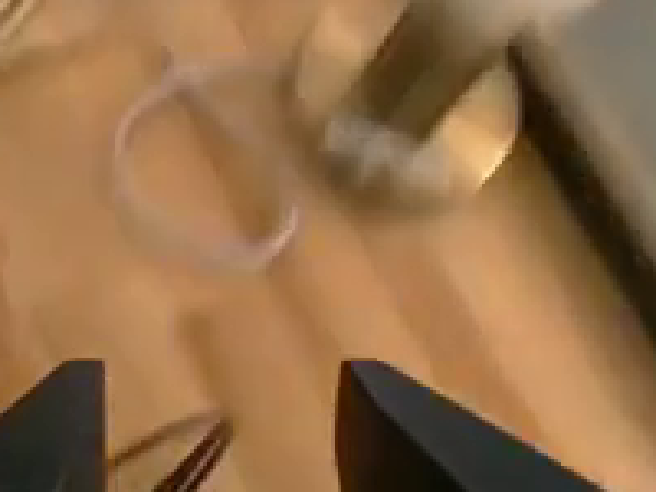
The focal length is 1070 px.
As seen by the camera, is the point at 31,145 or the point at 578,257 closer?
the point at 31,145

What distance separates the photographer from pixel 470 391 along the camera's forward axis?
0.43 meters

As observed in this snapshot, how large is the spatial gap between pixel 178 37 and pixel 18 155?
9.2 centimetres

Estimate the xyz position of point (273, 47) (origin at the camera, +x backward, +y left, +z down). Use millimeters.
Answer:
(-469, 25, -87)

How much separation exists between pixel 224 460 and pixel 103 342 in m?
0.06

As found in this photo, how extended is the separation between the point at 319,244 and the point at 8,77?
0.474 feet

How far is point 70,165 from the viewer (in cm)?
41.4

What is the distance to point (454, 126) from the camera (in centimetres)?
46.3

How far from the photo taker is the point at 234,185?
0.43 meters

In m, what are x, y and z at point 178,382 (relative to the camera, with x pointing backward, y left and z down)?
(-0.393, 0.056, 0.050)

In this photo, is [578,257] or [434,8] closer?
[434,8]

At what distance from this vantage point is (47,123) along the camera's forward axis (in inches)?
16.47

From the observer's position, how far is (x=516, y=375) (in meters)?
0.44

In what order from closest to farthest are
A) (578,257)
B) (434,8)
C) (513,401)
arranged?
(434,8) < (513,401) < (578,257)

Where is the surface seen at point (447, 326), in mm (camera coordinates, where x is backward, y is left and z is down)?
(-442, -45, 32)

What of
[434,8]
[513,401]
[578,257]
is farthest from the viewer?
[578,257]

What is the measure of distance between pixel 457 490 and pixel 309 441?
329 mm

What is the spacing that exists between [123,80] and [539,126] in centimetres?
18.5

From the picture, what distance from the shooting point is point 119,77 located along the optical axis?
17.23 inches

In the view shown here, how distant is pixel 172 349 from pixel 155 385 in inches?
0.61

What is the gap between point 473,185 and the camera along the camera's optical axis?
0.46m

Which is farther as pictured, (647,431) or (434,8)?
(647,431)

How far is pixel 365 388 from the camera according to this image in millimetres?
101
